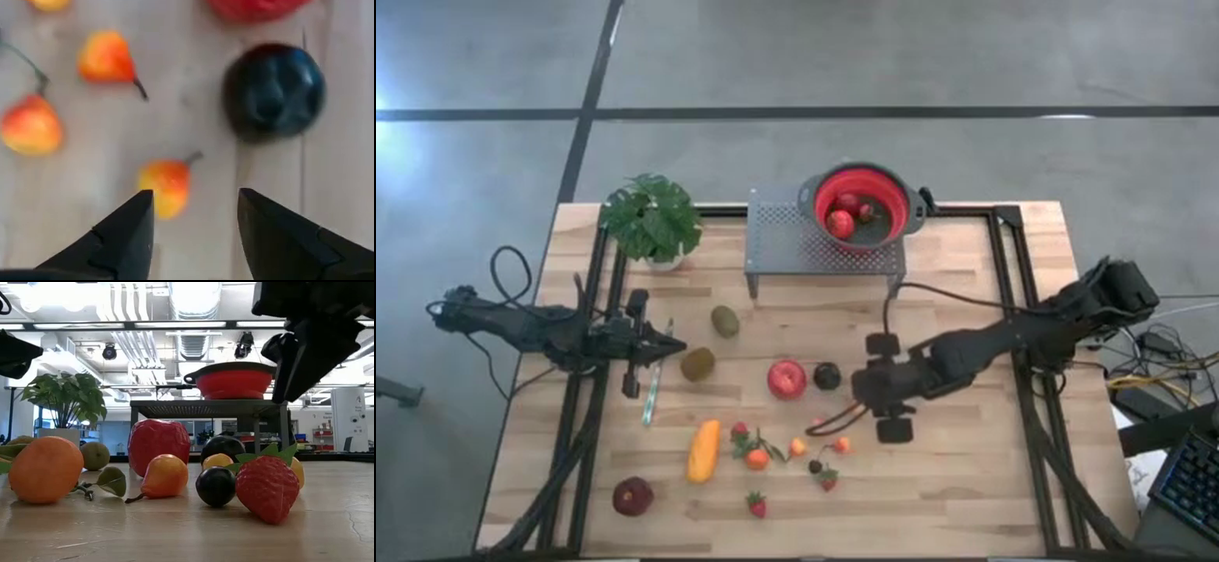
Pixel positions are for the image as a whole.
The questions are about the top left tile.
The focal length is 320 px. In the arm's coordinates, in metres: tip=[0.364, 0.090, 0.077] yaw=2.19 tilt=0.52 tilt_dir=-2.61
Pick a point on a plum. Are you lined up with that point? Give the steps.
Plum: at (271, 90)
Going straight down, the gripper lands at: (185, 205)
Offset right in the image ≈ 0.041 m
Offset up in the image ≈ 0.058 m
Image right, in the arm's axes = (cos(yaw), sin(yaw)) = (cos(2.19), sin(2.19)) = (-0.580, 0.814)
Image up, in the arm's axes = (-sin(yaw), cos(yaw)) = (-0.814, -0.580)
Move = offset right · image right + offset up · image up = 0.041 · (-0.580, 0.814) + 0.058 · (-0.814, -0.580) = (-0.071, 0.000) m
Target = tip + move = (0.364, 0.090) + (-0.071, 0.000) = (0.293, 0.090) m
Distance to move = √((-0.071)² + 0.000²) = 0.071 m
Lined up (within 0.02 m)? 0.071 ≥ 0.02, so no
